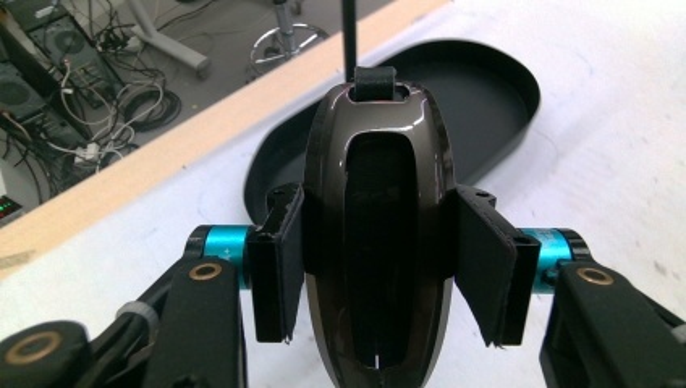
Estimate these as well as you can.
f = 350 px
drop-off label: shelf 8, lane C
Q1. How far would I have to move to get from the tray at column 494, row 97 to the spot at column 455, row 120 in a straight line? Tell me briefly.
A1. Best guess: 2.1 inches.

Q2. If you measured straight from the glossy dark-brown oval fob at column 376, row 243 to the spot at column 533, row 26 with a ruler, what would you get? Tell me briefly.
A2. 18.0 inches or so.

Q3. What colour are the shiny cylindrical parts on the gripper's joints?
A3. Bright blue

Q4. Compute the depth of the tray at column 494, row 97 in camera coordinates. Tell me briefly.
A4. Estimated at 14.1 inches.

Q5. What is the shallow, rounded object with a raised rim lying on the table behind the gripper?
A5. It is a tray.

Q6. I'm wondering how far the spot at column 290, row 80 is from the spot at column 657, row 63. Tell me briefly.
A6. About 15.7 inches, straight-line.

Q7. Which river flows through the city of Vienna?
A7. The Danube

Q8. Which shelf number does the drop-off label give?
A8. Shelf 8

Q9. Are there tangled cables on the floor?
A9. Yes, there are.

